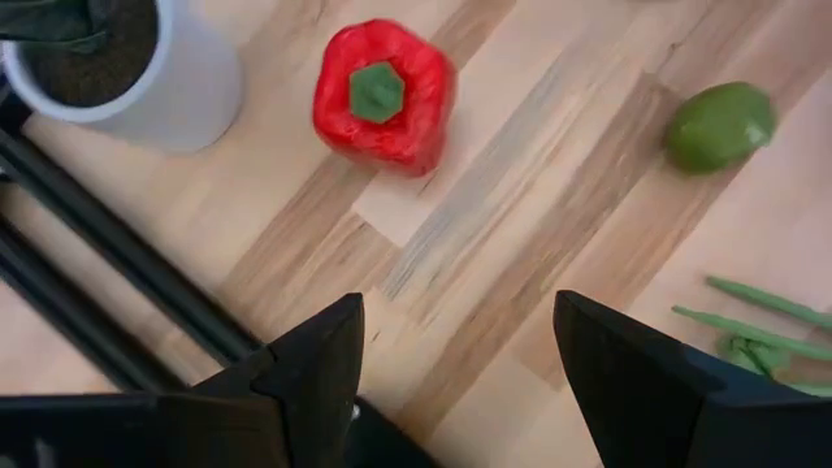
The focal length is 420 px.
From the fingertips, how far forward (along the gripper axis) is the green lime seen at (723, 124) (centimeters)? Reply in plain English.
The gripper's remaining advance to be level with the green lime seen at (723, 124) is 13.2 centimeters.
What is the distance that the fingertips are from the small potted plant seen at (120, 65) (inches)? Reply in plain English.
The gap from the gripper tips to the small potted plant seen at (120, 65) is around 8.9 inches.
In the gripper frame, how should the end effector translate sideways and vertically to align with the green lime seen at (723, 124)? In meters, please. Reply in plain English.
To center the green lime seen at (723, 124) on the tool axis, the gripper moves 0.150 meters to the right and 0.037 meters up.
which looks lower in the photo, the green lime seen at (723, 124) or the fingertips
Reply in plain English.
The fingertips are lower in the photo.
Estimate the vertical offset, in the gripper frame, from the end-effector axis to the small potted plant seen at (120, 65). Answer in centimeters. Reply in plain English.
In the gripper's frame, the vertical correction needed to align with the small potted plant seen at (120, 65) is 6.6 centimeters up.
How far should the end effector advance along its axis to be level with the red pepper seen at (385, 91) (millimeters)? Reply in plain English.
The gripper's remaining advance to be level with the red pepper seen at (385, 91) is 110 millimeters.
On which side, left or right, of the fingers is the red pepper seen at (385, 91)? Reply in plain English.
From the hand's current position, the red pepper seen at (385, 91) is to the left.
